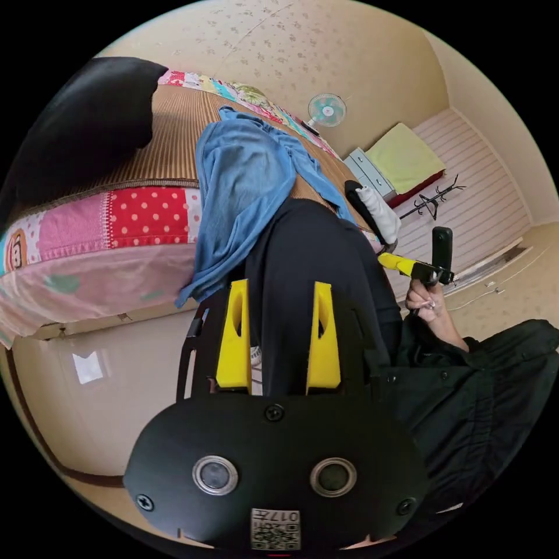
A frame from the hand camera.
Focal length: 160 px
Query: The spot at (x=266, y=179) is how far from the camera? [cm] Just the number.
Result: 40.1
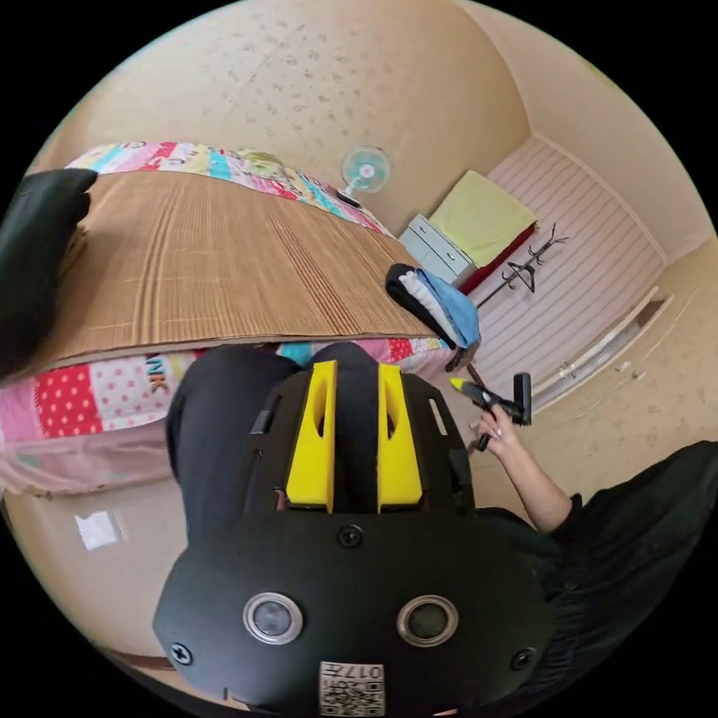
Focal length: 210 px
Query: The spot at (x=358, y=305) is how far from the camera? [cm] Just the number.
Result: 68.7
